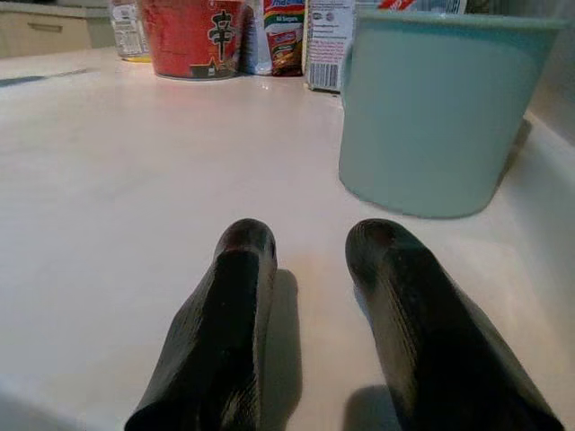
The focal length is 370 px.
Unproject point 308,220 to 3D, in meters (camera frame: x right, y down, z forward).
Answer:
(0.010, 0.004, 0.155)

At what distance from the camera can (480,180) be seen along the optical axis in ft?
0.50

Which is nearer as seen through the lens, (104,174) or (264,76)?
(104,174)

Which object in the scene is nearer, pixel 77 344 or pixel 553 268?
pixel 77 344

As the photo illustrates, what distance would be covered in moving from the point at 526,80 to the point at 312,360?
0.417 feet

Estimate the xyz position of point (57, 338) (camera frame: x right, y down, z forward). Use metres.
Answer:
(-0.061, 0.034, 0.098)

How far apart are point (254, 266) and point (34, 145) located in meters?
0.20

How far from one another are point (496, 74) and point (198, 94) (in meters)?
0.29

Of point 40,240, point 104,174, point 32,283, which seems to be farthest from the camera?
point 104,174

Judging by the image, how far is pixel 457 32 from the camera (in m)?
0.12

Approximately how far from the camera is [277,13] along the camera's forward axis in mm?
427

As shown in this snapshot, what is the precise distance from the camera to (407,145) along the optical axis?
5.82 inches

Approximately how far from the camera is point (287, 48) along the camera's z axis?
1.474 ft

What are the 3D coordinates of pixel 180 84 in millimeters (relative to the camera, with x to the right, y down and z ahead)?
(-115, -137, 397)

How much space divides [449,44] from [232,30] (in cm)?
34.1

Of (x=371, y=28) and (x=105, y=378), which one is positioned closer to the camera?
(x=105, y=378)

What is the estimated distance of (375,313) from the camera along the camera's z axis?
9.4cm

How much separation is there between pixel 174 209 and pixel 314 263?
70mm

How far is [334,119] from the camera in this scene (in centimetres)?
30.1

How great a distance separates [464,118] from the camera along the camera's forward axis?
137 millimetres

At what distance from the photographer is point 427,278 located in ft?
0.24

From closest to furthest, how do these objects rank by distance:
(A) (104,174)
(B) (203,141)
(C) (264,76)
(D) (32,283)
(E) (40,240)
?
1. (D) (32,283)
2. (E) (40,240)
3. (A) (104,174)
4. (B) (203,141)
5. (C) (264,76)

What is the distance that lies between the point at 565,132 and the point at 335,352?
0.15 m
